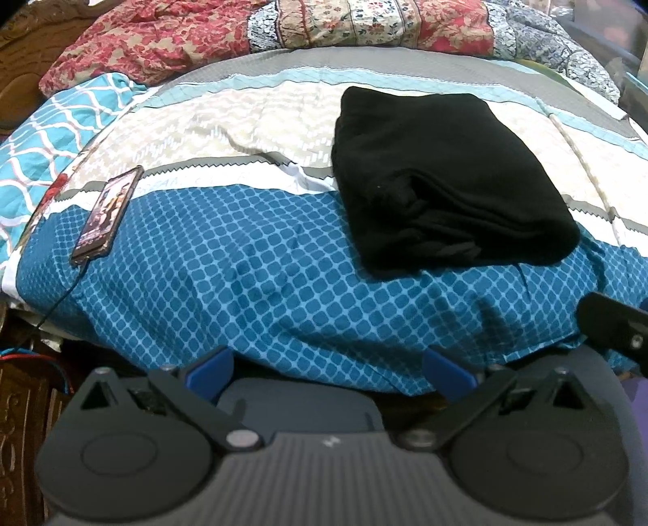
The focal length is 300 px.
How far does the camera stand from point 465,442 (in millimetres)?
55

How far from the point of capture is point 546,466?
0.040 meters

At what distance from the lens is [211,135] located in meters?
0.348

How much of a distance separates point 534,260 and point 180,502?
0.272m

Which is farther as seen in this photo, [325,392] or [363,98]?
[363,98]

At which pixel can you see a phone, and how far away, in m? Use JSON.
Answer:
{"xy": [106, 214], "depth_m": 0.286}

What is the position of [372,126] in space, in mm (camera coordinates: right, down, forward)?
(40, -149, 267)

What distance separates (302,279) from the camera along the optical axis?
0.729 ft

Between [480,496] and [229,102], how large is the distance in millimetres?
553

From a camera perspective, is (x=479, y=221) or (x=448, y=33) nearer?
(x=479, y=221)

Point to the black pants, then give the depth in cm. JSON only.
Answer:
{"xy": [445, 178], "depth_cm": 19.3}

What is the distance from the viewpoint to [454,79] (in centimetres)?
47.0

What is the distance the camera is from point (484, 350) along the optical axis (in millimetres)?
223

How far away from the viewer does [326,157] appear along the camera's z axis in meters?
0.315

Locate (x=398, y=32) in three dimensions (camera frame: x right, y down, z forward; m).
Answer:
(0.164, -0.603, 0.538)

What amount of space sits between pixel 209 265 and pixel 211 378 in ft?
0.428

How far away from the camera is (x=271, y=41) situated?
1.818 feet

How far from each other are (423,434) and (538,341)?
21.9cm

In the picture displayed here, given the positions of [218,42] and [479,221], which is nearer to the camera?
[479,221]
